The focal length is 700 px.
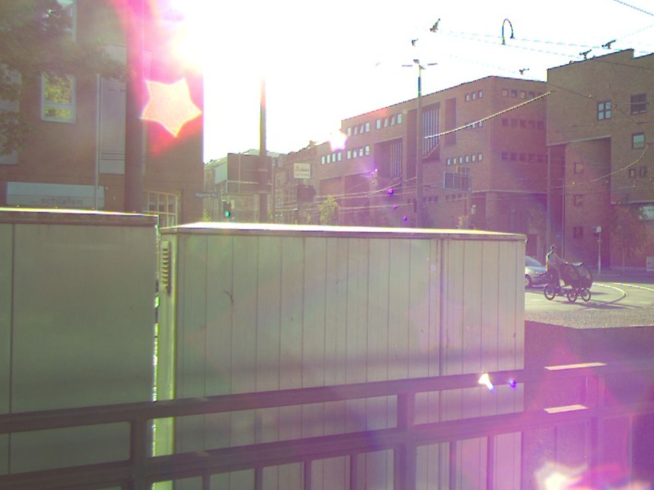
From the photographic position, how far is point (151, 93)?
2816 cm

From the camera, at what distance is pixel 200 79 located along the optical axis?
28.9 meters

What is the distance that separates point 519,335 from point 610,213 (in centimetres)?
5322

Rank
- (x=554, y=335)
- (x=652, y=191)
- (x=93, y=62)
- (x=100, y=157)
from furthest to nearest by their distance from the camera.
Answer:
(x=652, y=191)
(x=100, y=157)
(x=93, y=62)
(x=554, y=335)

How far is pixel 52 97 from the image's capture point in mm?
27098

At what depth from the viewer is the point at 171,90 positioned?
2844cm

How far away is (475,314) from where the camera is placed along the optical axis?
15.9 m

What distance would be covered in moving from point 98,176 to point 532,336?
2009cm

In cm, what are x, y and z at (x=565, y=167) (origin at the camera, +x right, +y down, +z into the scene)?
(2557, -802, 7272)

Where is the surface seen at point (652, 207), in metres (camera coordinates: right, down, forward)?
(31.12, -3.43, 63.86)

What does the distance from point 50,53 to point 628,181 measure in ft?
206

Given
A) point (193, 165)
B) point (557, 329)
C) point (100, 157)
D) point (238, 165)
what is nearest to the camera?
point (557, 329)

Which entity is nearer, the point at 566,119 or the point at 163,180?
the point at 163,180

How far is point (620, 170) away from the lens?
6674cm

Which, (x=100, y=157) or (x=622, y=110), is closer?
(x=100, y=157)

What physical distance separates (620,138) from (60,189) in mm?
56219

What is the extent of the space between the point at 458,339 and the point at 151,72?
66.2 ft

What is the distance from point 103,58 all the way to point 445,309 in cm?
904

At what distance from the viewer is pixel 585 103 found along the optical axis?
70.6m

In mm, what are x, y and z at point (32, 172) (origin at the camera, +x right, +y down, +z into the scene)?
(-10385, -2507, 26788)

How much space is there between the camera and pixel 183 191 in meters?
28.6

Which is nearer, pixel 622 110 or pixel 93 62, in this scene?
pixel 93 62

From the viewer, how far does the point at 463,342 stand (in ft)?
37.5
